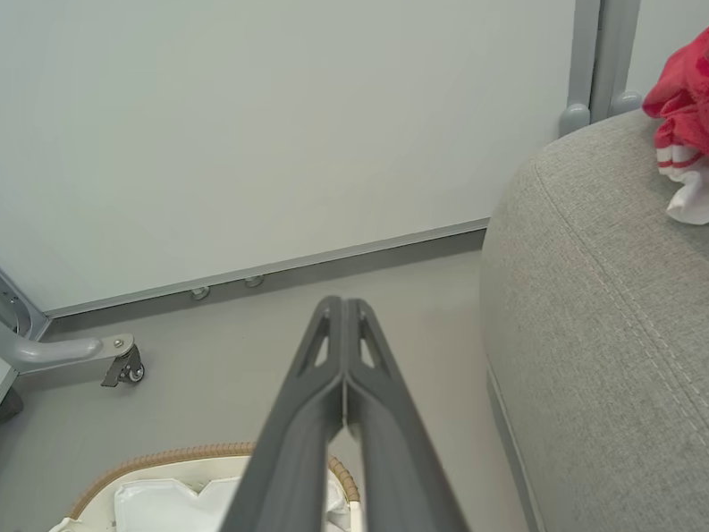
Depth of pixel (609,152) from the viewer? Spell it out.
thirteen inches
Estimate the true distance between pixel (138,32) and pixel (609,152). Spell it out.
twenty-one inches
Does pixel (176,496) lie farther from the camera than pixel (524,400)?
yes
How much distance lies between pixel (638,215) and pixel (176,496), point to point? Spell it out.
nineteen inches
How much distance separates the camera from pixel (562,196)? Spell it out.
thirteen inches
